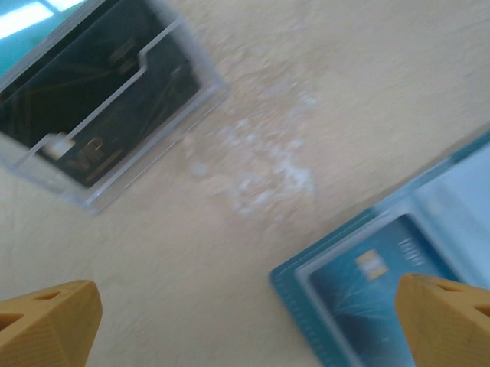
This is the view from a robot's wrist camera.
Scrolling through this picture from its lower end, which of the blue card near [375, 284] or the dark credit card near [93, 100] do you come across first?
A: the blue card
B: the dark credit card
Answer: A
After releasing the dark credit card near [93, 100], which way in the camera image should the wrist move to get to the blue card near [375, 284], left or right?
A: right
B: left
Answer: A
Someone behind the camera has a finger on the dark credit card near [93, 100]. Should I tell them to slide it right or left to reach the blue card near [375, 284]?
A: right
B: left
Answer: A
